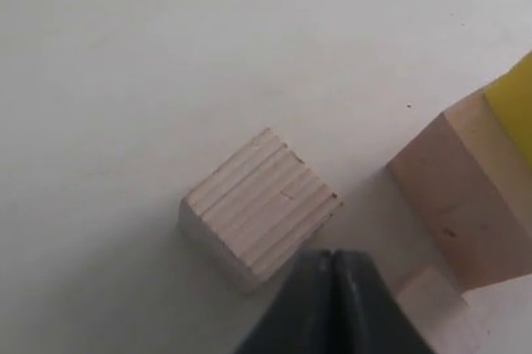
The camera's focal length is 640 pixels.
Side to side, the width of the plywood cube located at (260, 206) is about 5.7 cm.
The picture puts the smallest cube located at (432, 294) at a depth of 28.6 cm.
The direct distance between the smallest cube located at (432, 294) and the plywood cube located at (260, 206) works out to 8.7 cm.
